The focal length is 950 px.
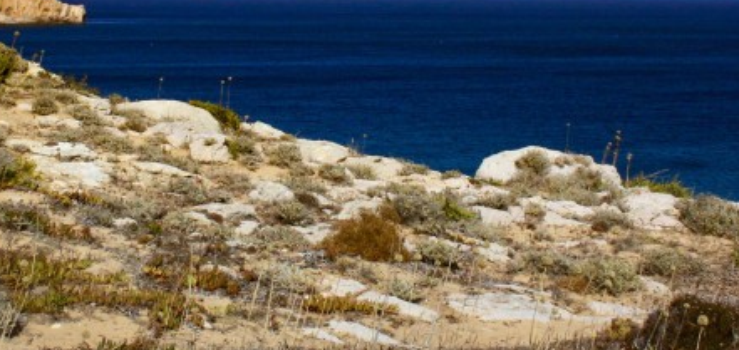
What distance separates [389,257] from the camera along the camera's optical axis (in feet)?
43.2

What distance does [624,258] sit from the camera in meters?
14.6

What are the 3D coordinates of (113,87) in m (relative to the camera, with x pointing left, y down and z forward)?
(16.29, -5.51, 59.13)

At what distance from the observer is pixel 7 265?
10.1m

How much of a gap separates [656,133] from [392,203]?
117ft

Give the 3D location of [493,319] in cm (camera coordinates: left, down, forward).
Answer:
(-141, 166, 1099)

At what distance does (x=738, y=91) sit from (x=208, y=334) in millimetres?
66557

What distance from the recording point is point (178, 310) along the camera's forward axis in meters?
9.51

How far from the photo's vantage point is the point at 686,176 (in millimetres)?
36346

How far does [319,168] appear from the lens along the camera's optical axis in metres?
19.3

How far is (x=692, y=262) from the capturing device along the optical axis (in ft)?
47.1

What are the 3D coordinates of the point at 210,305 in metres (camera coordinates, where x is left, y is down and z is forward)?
(1.69, 1.39, 9.90)

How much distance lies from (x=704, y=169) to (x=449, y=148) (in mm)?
10083

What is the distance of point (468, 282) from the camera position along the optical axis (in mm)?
12497

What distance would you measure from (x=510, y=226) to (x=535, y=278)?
3532 mm

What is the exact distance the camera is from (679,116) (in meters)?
54.9

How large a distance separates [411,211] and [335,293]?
15.1 feet

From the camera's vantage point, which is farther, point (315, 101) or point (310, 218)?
point (315, 101)

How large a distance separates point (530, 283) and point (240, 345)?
5.23m

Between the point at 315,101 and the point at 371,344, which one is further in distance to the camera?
the point at 315,101

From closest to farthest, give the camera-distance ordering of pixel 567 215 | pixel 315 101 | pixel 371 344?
pixel 371 344
pixel 567 215
pixel 315 101

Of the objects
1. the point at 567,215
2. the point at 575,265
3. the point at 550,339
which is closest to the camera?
the point at 550,339

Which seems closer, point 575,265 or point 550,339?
point 550,339
